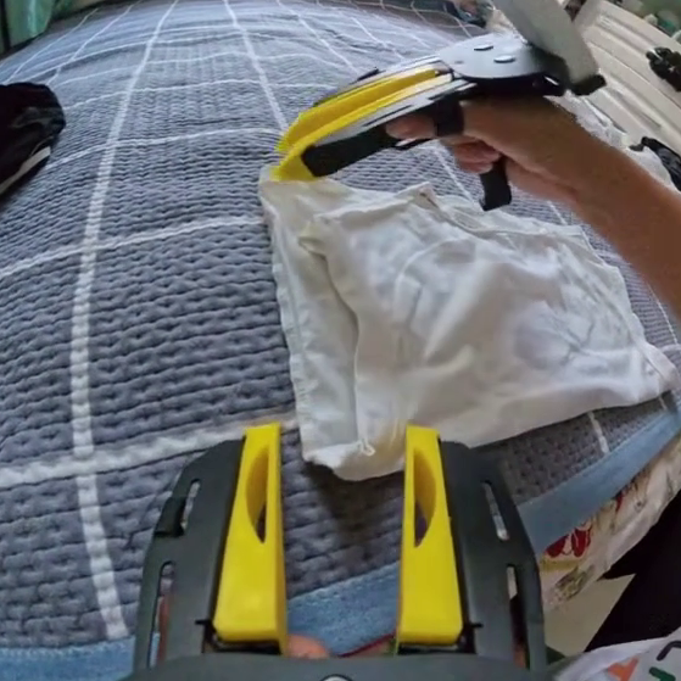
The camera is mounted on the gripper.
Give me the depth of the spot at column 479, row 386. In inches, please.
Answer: The spot at column 479, row 386 sits about 8.1 in away.
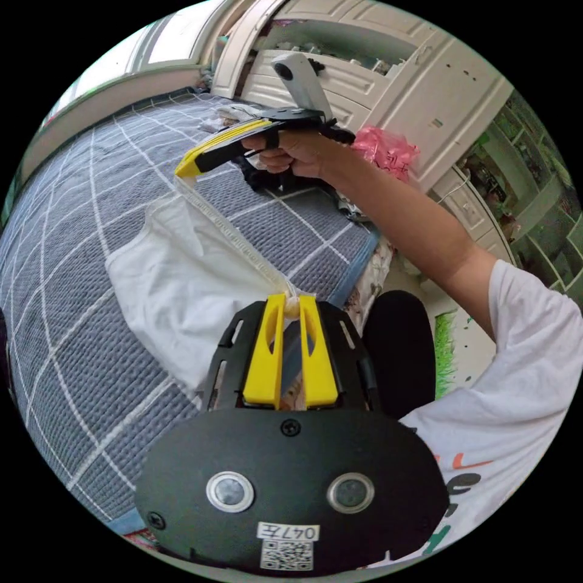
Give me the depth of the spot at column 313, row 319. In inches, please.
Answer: The spot at column 313, row 319 sits about 3.9 in away.
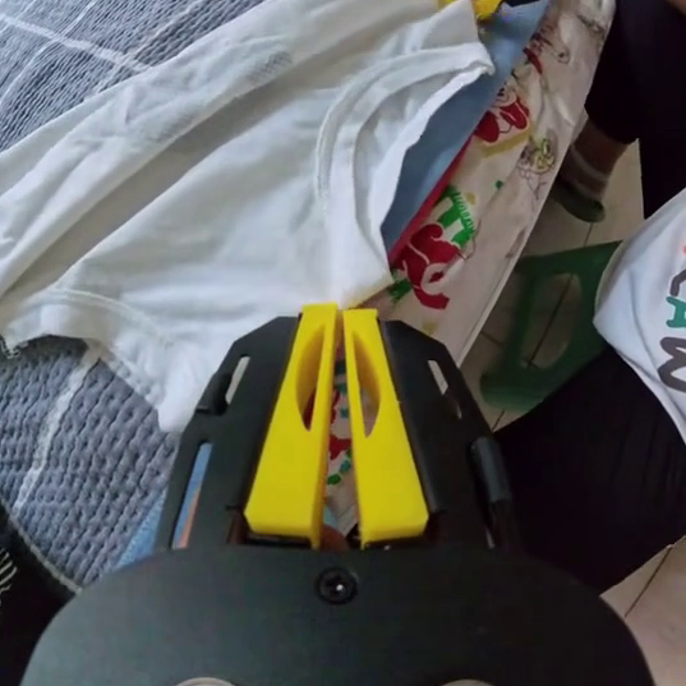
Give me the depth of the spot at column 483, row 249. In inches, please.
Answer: The spot at column 483, row 249 sits about 8.0 in away.
